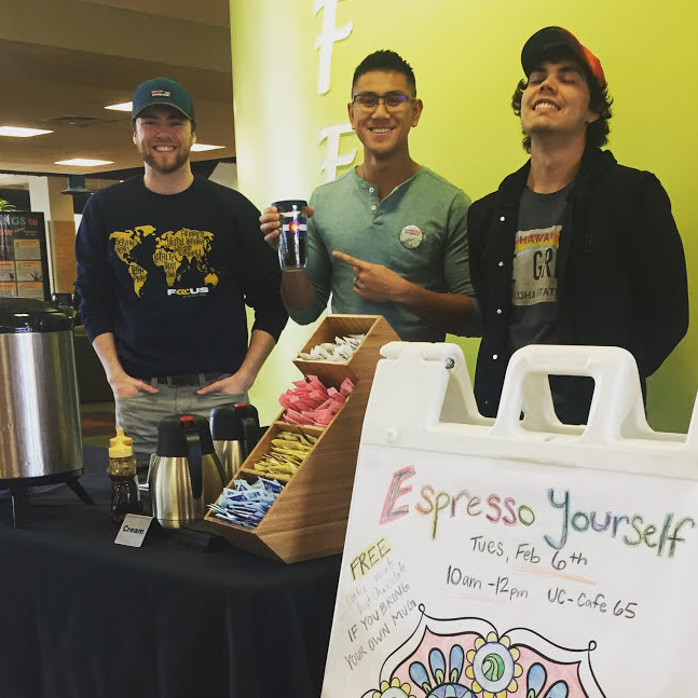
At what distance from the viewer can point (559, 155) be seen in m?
2.10

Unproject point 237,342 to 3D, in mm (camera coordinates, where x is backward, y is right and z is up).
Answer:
(-2428, -289, 17)

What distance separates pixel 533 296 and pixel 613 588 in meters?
1.14

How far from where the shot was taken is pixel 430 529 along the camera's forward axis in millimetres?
1175

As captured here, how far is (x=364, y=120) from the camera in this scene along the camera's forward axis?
2.25 metres

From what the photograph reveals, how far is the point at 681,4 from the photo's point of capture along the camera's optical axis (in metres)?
2.63

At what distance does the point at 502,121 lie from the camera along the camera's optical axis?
3.14m

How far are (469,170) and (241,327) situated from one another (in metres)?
1.21

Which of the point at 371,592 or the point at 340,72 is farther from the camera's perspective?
the point at 340,72

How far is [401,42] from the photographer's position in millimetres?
3438

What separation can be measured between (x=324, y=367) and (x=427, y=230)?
2.69 ft

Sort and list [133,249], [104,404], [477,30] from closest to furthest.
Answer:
[133,249] < [477,30] < [104,404]

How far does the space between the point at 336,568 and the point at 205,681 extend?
9.8 inches

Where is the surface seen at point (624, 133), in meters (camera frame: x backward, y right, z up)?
(-2.78, 0.82, 0.65)

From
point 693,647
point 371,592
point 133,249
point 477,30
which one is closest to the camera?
point 693,647

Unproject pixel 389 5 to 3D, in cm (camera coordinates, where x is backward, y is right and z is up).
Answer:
(-347, 15, 128)

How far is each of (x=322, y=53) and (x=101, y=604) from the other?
2.80 m

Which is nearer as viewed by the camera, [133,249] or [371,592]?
[371,592]

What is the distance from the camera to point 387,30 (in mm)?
3487

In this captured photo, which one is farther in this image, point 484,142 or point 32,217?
point 484,142

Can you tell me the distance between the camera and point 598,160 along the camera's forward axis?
6.79ft

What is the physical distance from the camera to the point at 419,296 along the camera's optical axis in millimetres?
2143

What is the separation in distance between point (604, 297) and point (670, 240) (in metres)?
0.18
